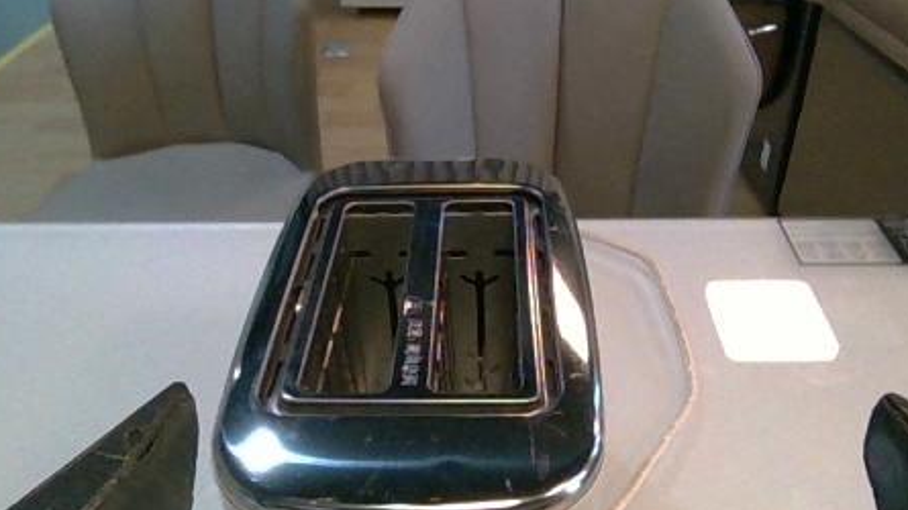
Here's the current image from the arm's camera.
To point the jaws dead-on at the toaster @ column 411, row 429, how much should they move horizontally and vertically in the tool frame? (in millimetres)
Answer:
Approximately 27 mm to the left and 138 mm down.
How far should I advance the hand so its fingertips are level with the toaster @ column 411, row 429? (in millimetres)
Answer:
Still 143 mm.
